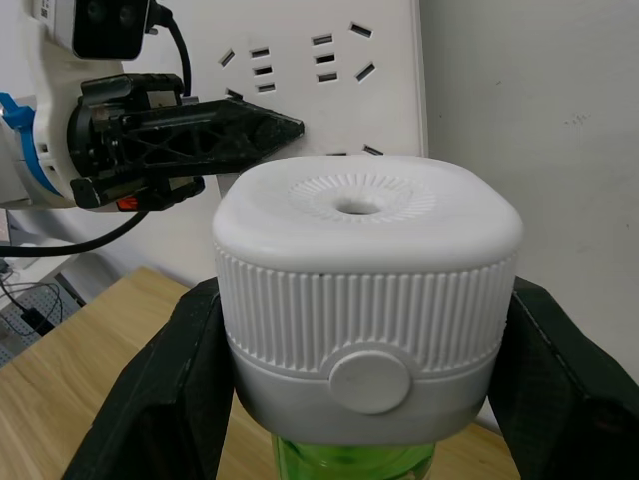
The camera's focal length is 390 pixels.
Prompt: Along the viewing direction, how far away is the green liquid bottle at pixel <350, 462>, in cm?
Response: It's about 8.0 centimeters away.

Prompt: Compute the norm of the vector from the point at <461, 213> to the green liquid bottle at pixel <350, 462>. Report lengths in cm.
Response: ~5.5 centimeters

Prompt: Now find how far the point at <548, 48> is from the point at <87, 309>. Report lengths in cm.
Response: roughly 63.5 centimeters

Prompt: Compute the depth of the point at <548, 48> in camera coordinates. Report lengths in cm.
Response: Looks like 14.6 centimeters.

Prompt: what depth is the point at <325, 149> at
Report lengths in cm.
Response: 17.1 centimeters or so.

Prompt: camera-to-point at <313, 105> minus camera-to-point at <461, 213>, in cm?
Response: by 9.7 centimeters

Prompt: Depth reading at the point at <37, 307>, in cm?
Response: The depth is 74.3 centimeters.

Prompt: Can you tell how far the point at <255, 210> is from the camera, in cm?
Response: 7.0 centimeters or so.

